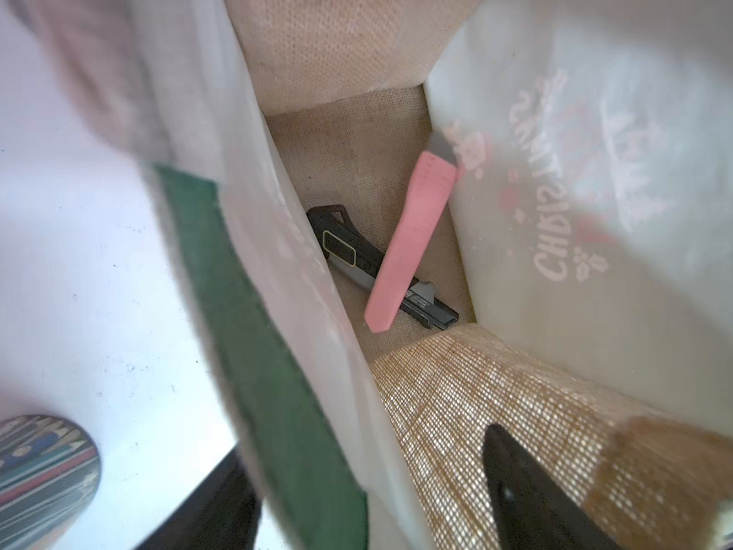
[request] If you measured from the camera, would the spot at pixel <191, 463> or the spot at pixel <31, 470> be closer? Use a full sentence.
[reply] Comparing the spot at pixel <191, 463> with the spot at pixel <31, 470>, the nearer to the camera is the spot at pixel <31, 470>.
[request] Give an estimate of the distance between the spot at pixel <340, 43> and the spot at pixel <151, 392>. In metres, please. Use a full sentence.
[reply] The distance of the spot at pixel <340, 43> from the spot at pixel <151, 392> is about 0.259 m.
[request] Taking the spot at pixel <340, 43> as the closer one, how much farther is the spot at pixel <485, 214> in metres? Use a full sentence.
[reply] Along the optical axis, the spot at pixel <485, 214> is offset behind the spot at pixel <340, 43> by 0.084 m.
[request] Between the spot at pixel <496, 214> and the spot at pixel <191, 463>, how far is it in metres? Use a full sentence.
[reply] In the real scene, the spot at pixel <191, 463> and the spot at pixel <496, 214> are separated by 0.301 m, point to point.
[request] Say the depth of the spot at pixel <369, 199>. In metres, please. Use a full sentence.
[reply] The distance from the camera to the spot at pixel <369, 199> comes out to 0.266 m.
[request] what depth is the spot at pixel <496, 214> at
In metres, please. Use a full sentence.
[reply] In this image, the depth of the spot at pixel <496, 214> is roughly 0.235 m.
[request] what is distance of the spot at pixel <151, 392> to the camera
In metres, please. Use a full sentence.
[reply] The photo places the spot at pixel <151, 392> at a depth of 0.239 m.
